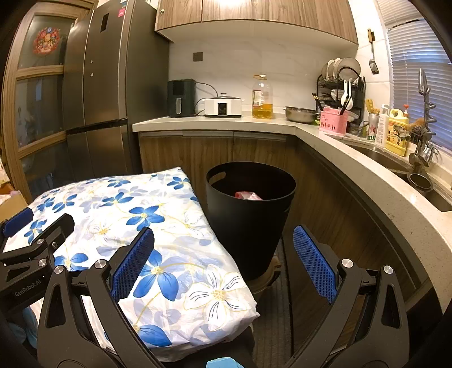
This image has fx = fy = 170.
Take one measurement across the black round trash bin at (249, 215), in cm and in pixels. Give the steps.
Actual span ≈ 18.8 cm
Edges: (207, 206), (282, 230)
Apparent span = √((282 − 207)² + (230 − 206)²) = 79 px
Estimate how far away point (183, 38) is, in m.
1.092
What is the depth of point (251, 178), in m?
0.524
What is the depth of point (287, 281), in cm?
81.7
